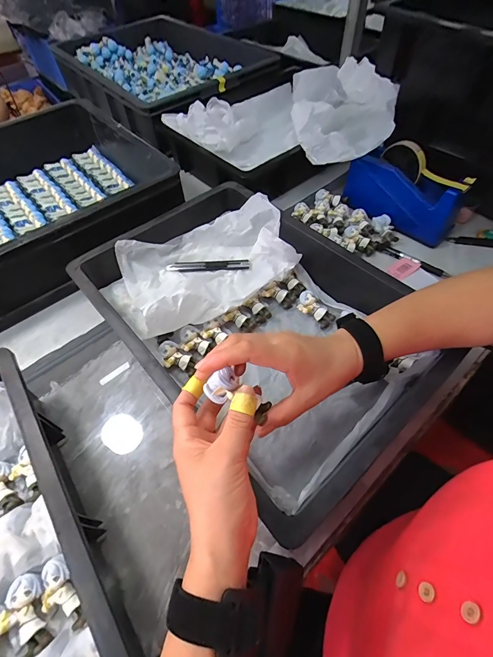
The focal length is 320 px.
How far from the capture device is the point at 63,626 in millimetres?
295

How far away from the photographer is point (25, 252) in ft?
1.52

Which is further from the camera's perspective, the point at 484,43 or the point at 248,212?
the point at 248,212

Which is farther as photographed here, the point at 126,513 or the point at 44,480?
the point at 126,513

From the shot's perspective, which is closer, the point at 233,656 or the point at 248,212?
the point at 233,656

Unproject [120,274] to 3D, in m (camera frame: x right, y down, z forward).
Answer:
(-0.193, -0.083, 0.493)

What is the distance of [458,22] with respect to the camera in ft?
1.17

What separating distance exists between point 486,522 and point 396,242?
43.3cm

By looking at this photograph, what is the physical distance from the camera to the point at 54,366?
469 millimetres

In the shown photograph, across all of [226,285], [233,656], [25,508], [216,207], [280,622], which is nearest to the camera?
[233,656]

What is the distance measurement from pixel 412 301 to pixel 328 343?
103 millimetres

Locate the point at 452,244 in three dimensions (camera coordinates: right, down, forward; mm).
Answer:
(337, -137, 527)

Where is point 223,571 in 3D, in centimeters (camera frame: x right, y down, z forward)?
(-1.4, 15.1, 20.0)

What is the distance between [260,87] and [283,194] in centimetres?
33.9

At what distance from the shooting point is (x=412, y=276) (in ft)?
1.64

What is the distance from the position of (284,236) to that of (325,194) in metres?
0.17

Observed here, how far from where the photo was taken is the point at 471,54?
1.207ft

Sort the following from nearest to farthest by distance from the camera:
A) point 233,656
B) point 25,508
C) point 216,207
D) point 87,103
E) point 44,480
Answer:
point 233,656 → point 44,480 → point 25,508 → point 216,207 → point 87,103

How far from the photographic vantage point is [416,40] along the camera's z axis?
1.512ft

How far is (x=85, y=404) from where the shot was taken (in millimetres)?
433

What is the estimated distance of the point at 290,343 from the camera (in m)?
0.28

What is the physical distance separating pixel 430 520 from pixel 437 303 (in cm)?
19.2

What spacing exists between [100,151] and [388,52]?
618mm
